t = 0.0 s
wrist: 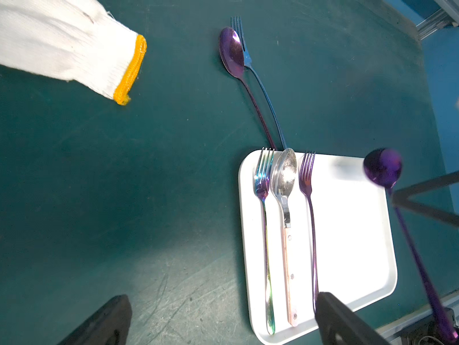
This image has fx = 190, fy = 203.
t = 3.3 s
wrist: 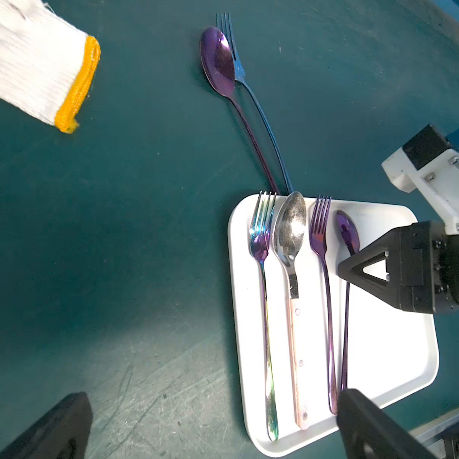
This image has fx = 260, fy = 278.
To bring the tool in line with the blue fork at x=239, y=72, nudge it right.
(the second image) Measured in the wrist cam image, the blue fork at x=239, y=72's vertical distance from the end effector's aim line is 11.2 cm up.
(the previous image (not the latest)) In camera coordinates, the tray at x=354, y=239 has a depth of 31.3 cm.
